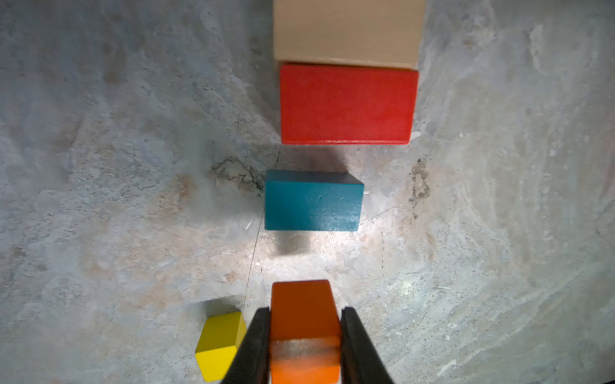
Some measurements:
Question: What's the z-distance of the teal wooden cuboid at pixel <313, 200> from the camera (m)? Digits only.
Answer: 0.108

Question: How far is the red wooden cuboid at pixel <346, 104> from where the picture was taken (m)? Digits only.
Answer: 0.092

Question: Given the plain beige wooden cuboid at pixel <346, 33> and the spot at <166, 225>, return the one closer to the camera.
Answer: plain beige wooden cuboid at pixel <346, 33>

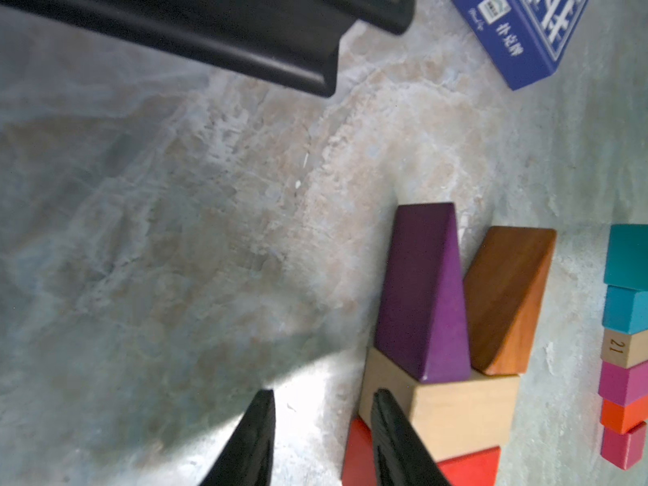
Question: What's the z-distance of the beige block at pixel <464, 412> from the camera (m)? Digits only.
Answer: 0.101

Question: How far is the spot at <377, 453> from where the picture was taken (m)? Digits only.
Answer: 0.086

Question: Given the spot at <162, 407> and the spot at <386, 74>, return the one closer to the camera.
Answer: spot at <162, 407>

